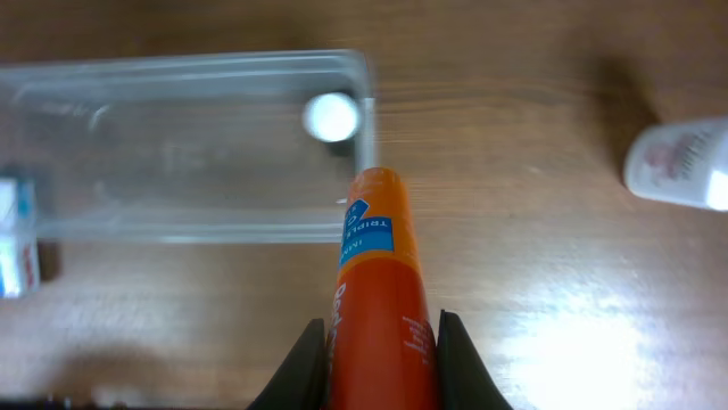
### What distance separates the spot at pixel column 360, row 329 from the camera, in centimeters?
7.7 centimeters

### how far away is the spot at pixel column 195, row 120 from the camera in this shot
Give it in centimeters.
37.1 centimeters

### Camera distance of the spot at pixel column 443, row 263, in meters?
0.362 meters

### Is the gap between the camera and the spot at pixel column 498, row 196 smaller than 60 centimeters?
yep

